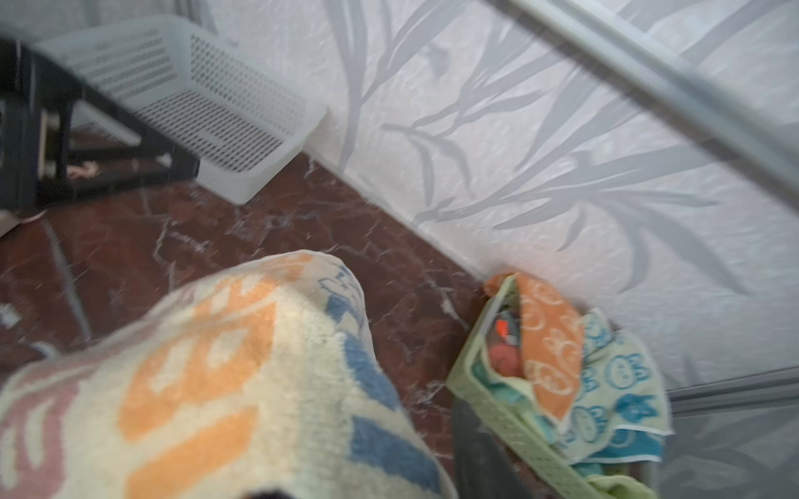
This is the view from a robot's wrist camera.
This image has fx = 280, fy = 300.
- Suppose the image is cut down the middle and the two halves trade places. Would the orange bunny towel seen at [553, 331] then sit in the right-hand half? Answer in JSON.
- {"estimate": "no"}
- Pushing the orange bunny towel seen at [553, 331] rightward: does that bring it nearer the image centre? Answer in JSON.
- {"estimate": "no"}
